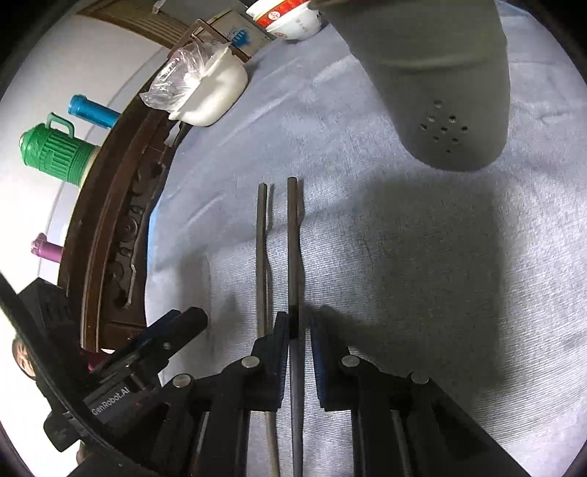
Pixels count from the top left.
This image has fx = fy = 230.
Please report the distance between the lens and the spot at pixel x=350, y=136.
approximately 14.4 cm
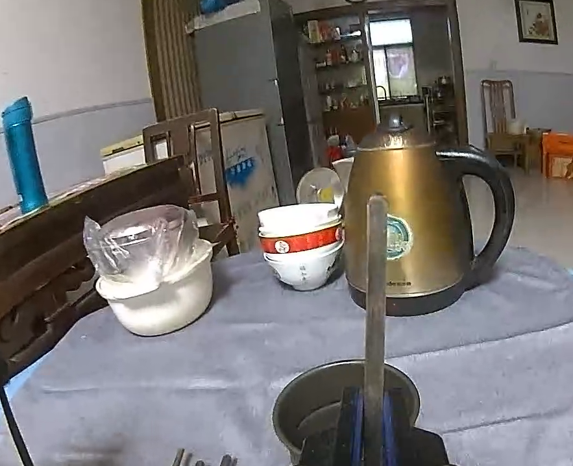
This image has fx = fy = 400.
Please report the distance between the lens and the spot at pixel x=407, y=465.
approximately 7.5 cm
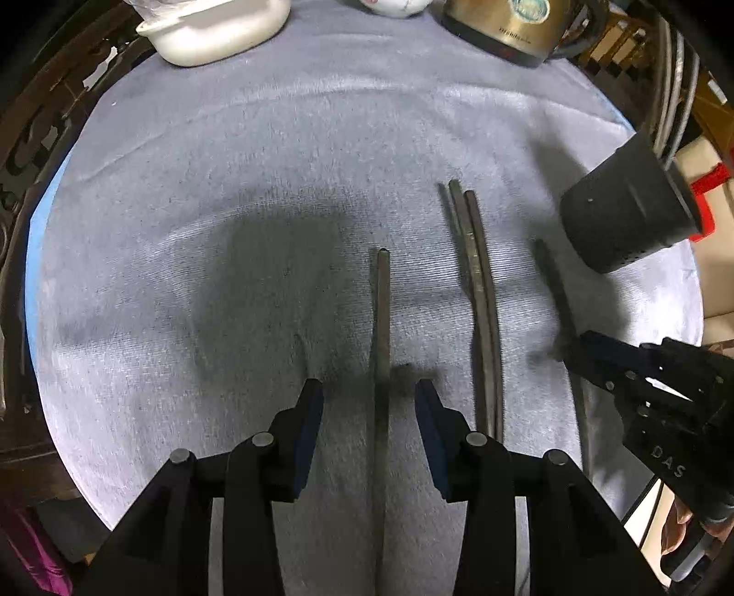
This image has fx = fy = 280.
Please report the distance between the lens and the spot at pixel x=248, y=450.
approximately 7.0 cm
